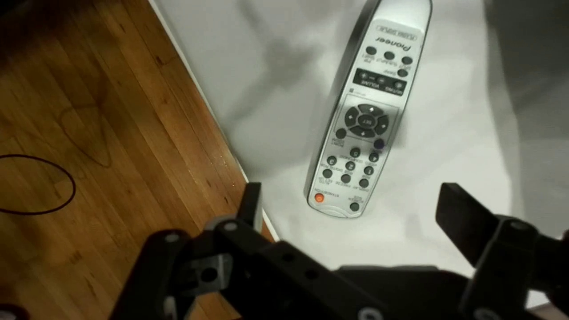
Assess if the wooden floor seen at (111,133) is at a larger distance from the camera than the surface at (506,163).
yes
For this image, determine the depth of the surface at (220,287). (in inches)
approx. 4.6 inches
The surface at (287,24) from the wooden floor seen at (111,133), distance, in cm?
approx. 74.9 centimeters
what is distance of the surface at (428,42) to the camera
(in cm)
approx. 22.9 centimeters
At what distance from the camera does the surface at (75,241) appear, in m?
approx. 0.954 meters
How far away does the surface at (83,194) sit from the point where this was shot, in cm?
approx. 89.9 centimeters
